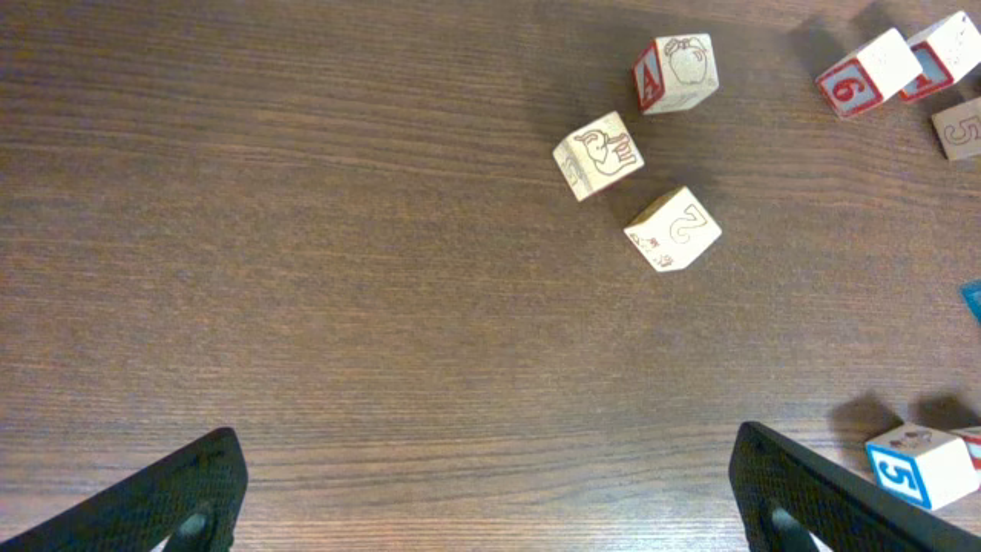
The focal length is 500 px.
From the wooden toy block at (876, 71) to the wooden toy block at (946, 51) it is 1.8 inches.
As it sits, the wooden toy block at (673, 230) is 1.2 inches tall.
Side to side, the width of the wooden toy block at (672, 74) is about 1.6 inches.
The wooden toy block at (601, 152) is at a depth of 9.6 inches.
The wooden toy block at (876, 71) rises 1.2 inches from the tabletop.
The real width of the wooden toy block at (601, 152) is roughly 1.5 inches.
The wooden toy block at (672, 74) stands 1.2 inches high.
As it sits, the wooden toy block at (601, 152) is 1.2 inches tall.
